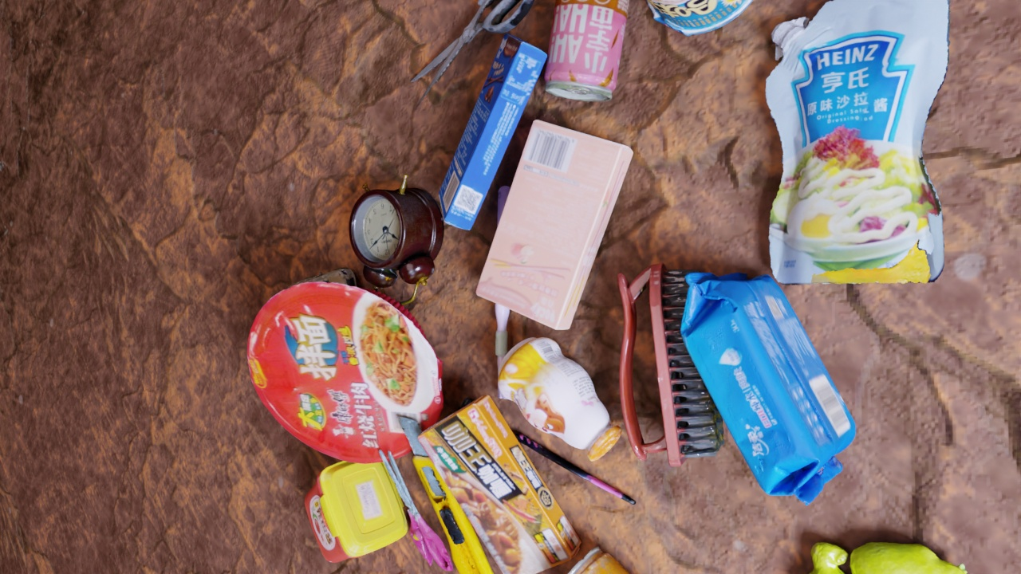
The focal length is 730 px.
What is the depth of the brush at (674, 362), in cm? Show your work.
Edge pixels: (637, 276), (683, 462)
Physical size parallel to the image plane ≈ 14.2 cm
Size in the image = √((683 - 637)² + (462 - 276)²) = 192 px
Distance from the camera = focal length × physical size / size in the image = 730 × 14.2 / 192 = 54.0 cm
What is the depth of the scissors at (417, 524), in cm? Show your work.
Edge pixels: (378, 451), (447, 571)
Physical size parallel to the image plane ≈ 12.9 cm
Size in the image = √((447 - 378)² + (571 - 451)²) = 138 px
Distance from the camera = focal length × physical size / size in the image = 730 × 12.9 / 138 = 68.2 cm
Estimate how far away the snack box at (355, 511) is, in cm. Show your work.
Edge pixels: (336, 463), (372, 552)
Physical size parallel to the image plane ≈ 9.7 cm
Size in the image = √((372 - 336)² + (552 - 463)²) = 96 px
Distance from the camera = focal length × physical size / size in the image = 730 × 9.7 / 96 = 73.8 cm
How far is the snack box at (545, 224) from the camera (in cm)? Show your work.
Edge pixels: (586, 133), (522, 315)
Physical size parallel to the image plane ≈ 16.0 cm
Size in the image = √((586 - 522)² + (315 - 133)²) = 193 px
Distance from the camera = focal length × physical size / size in the image = 730 × 16.0 / 193 = 60.5 cm
